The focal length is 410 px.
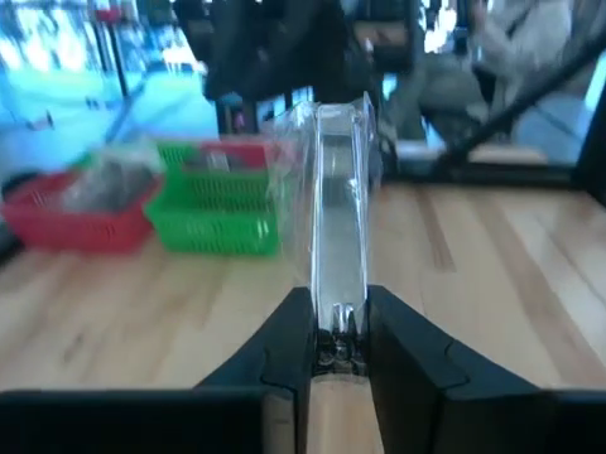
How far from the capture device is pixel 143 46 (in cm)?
413.2

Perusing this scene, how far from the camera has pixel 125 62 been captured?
4.225 m

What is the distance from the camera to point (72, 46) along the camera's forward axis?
4.192m

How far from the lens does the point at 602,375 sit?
0.315 metres

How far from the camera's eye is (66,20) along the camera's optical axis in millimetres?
4077

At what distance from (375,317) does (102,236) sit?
42.5 cm

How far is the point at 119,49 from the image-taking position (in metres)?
4.159

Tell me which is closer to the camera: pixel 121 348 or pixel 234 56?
pixel 234 56

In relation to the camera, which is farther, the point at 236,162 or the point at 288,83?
the point at 236,162

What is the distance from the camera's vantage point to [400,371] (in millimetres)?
72

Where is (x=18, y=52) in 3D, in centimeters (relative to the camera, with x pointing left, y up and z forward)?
(296.6, 182.2, 424.7)

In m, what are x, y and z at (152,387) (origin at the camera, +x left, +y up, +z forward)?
(0.114, -0.122, 0.308)

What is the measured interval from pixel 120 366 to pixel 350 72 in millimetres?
281

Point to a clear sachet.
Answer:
(333, 201)

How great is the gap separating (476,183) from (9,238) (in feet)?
2.013

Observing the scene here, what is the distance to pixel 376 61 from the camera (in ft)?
0.873

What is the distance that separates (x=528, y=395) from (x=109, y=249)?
0.479 m

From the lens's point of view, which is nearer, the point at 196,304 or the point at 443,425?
the point at 443,425
